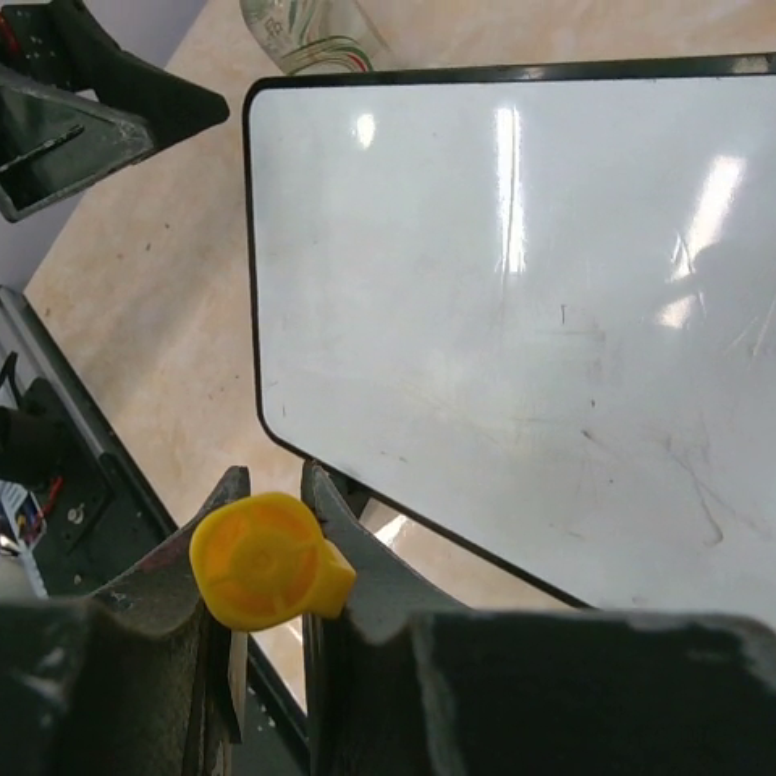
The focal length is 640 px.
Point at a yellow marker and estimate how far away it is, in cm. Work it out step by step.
Location: (265, 565)
Edge pixels: (260, 495), (281, 621)
Size in pixels = sqrt((281 - 260)^2 + (621 - 495)^2) = 128 px
Actual size ≈ 1.6 cm
Depth = focal length * actual size / size in pixels = 640 * 1.6 / 128 = 8.0 cm
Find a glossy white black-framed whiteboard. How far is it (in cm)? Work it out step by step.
Location: (534, 275)
Edge pixels: (528, 68), (528, 574)
Size in pixels = 574 - 68 = 506 px
Actual size ≈ 20.7 cm
Depth = focal length * actual size / size in pixels = 640 * 20.7 / 506 = 26.2 cm
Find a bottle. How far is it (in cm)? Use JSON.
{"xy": [312, 36], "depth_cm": 39.6}
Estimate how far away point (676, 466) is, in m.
0.222
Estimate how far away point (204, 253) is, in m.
0.552
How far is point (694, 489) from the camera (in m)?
0.219
